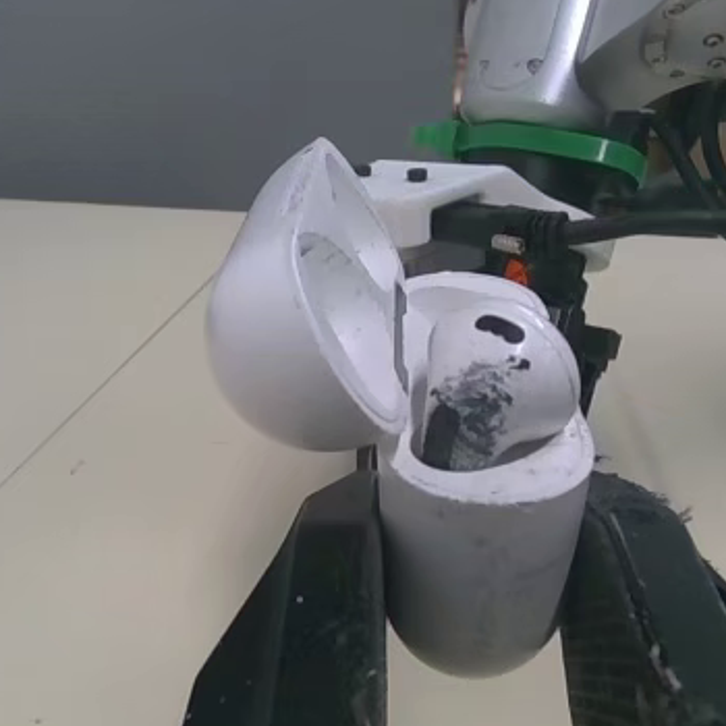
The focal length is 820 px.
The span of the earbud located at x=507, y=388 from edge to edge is 1.4 cm.
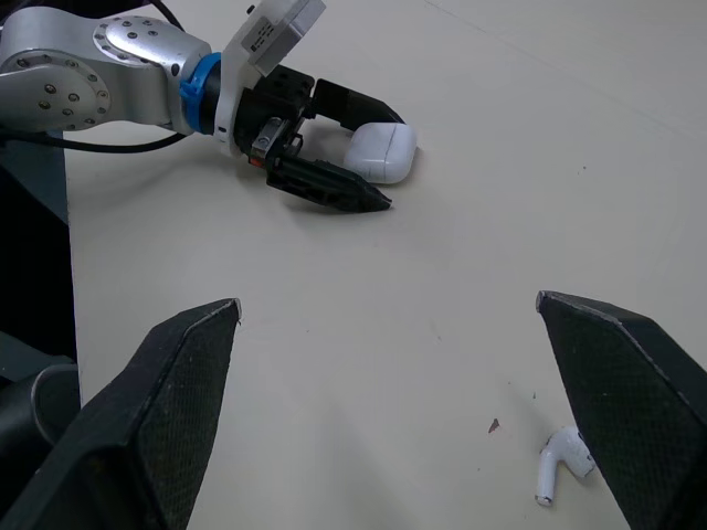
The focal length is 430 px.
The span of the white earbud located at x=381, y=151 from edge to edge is 4.1 cm.
